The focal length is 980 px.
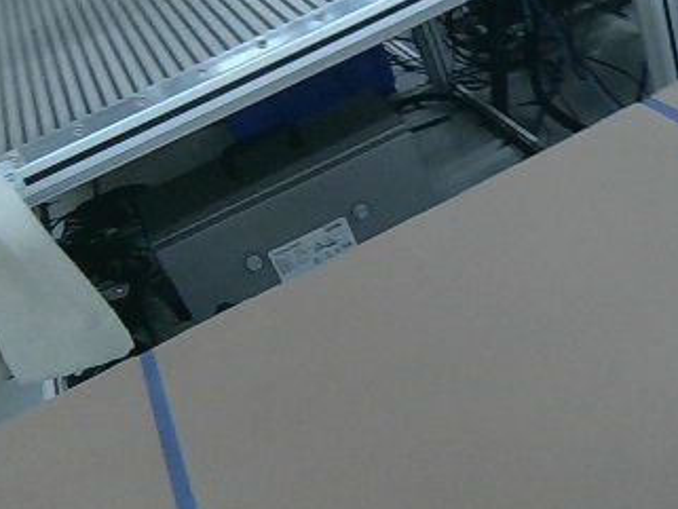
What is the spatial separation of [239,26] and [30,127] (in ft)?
0.916

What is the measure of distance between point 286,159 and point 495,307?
1.050 metres

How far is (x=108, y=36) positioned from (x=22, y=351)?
466 mm

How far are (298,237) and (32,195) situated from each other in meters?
0.469

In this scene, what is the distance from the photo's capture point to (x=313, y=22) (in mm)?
1221

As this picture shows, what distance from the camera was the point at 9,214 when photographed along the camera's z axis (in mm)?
1141

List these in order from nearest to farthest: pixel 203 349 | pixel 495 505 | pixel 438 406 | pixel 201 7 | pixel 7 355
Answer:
pixel 495 505 < pixel 438 406 < pixel 203 349 < pixel 7 355 < pixel 201 7

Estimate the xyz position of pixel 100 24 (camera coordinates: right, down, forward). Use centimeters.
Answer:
(-34.0, -33.1, 149.3)

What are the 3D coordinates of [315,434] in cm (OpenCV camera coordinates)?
(-1.3, 10.0, 54.7)

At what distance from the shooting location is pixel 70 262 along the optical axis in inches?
46.50

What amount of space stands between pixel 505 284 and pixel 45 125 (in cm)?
78.8

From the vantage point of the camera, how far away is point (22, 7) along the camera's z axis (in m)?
1.746

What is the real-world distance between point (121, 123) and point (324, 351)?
0.671m

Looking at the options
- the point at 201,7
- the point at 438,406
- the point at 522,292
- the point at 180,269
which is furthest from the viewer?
the point at 180,269

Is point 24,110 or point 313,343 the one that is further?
point 24,110

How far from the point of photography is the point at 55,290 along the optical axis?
3.907 feet

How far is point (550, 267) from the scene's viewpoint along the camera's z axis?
59.2 cm

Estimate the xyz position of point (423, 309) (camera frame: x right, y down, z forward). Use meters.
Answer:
(0.052, 0.034, 0.604)

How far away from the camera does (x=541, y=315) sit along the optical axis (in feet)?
1.830

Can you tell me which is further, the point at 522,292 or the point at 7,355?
the point at 7,355

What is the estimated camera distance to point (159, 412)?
2.020ft

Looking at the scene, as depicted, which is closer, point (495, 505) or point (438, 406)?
point (495, 505)

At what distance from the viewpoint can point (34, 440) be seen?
63.9cm
